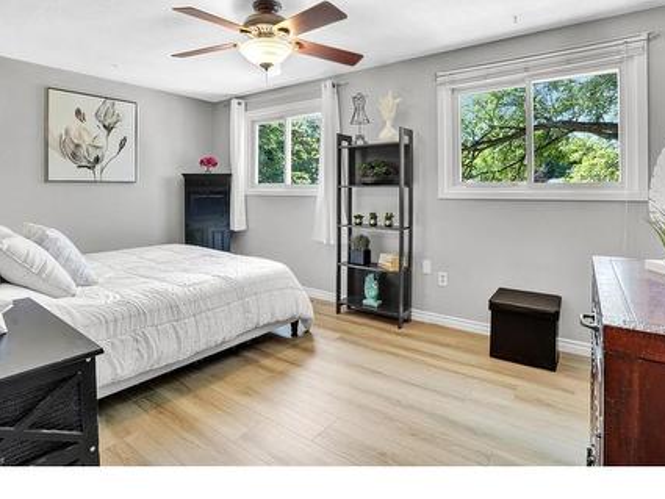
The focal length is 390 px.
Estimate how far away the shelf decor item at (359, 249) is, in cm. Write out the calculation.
Edge pixels: (361, 233), (360, 265)
Real size ≈ 29.6 cm
Size in the image = √((361 − 360)² + (265 − 233)²) = 32 px
Depth = focal length × real size / size in the image = 390 × 29.6 / 32 = 360.8 cm
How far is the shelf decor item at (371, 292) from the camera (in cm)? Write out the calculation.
Edge pixels: (372, 272), (372, 307)
Real size ≈ 32.9 cm
Size in the image = 307 − 272 = 35 px
Depth = focal length × real size / size in the image = 390 × 32.9 / 35 = 366.6 cm
